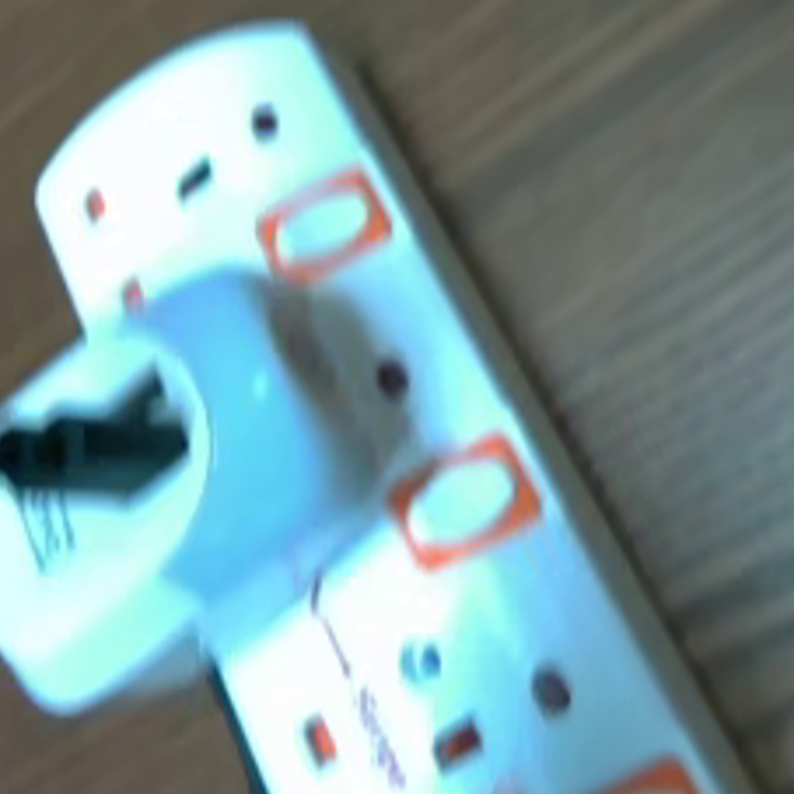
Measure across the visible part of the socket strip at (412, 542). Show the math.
Real span ≈ 6.5 cm
Edges: (216, 652), (567, 456)
Apparent span = √((567 − 216)² + (652 − 456)²) = 402 px
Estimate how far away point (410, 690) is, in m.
0.17
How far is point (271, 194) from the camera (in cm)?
20.1
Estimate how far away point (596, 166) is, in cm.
20.5
